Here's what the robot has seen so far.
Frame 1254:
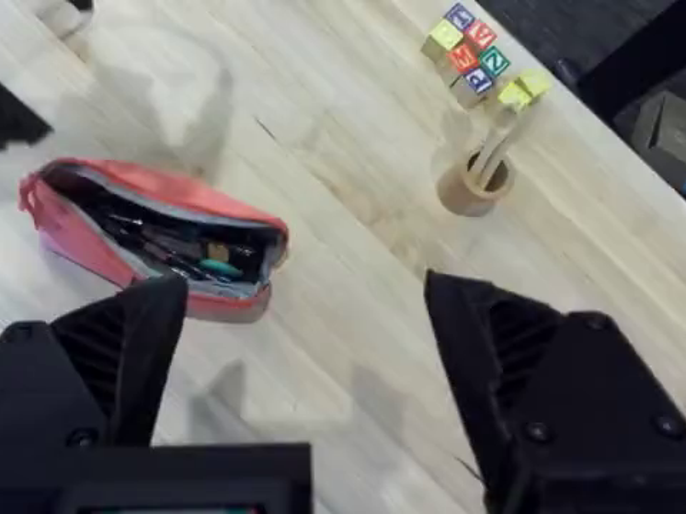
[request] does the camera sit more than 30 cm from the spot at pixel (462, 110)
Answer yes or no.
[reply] yes
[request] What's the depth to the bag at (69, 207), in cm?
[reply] about 40.4 cm
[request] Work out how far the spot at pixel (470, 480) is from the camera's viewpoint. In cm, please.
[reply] about 52.0 cm
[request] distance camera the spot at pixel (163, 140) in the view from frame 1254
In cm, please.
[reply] about 52.0 cm
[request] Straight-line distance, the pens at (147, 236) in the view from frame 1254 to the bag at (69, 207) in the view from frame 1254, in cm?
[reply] about 7.7 cm
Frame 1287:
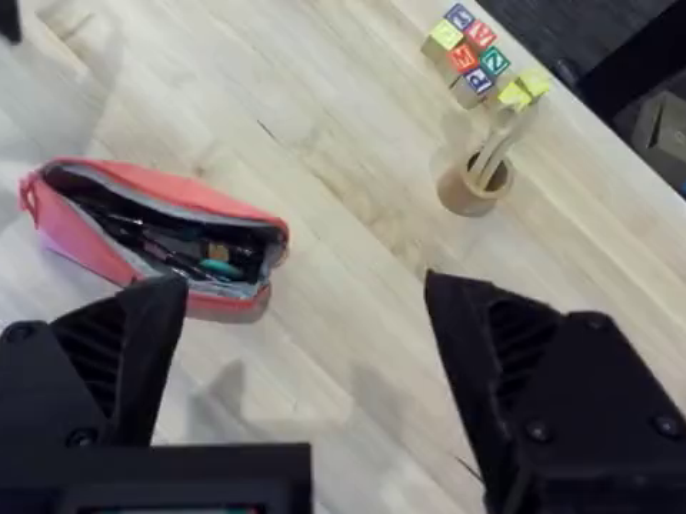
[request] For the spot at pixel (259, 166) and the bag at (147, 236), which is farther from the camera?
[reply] the spot at pixel (259, 166)
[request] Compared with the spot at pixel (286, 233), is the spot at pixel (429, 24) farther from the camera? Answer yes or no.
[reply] yes
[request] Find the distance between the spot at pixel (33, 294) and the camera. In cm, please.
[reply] about 46.0 cm
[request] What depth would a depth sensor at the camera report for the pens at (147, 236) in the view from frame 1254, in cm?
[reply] about 46.6 cm
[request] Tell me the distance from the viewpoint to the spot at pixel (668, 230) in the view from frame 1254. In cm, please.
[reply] about 64.1 cm
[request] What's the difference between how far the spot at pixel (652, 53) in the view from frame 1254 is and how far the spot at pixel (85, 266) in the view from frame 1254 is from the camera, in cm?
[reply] about 91.0 cm
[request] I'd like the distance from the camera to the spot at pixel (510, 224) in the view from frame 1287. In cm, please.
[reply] about 59.3 cm
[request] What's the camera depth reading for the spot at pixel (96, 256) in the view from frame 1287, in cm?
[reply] about 43.5 cm
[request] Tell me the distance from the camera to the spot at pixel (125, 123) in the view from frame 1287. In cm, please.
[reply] about 51.4 cm
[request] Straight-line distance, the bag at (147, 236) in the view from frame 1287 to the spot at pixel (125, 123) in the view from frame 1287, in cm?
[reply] about 13.3 cm
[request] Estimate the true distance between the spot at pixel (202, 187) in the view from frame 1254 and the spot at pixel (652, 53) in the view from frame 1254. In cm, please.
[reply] about 136.8 cm
